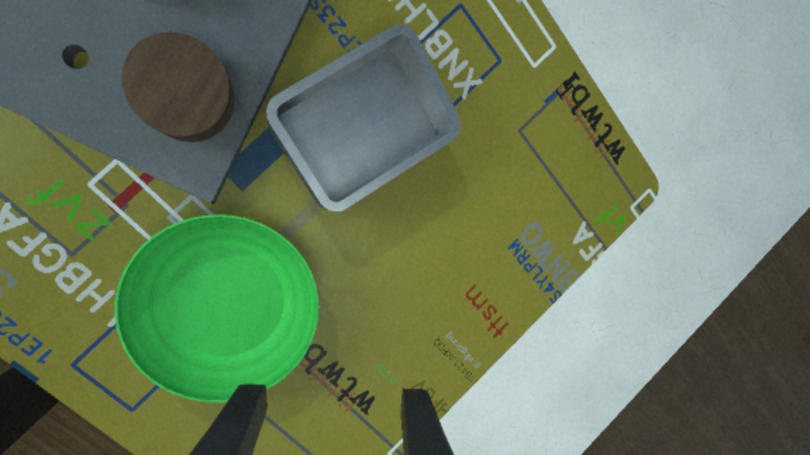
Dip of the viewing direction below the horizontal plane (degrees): 73
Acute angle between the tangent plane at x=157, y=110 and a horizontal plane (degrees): 0
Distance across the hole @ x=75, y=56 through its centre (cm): 1
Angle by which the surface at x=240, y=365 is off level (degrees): 33
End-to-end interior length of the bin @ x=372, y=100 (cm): 8
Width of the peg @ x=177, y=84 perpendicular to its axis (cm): 4
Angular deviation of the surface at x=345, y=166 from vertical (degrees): 90
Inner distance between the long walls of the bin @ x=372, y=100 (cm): 5
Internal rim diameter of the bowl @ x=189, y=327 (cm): 9
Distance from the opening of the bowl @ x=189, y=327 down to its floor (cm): 2
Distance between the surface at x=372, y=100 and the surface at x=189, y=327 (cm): 16
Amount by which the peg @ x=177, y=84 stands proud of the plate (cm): 2
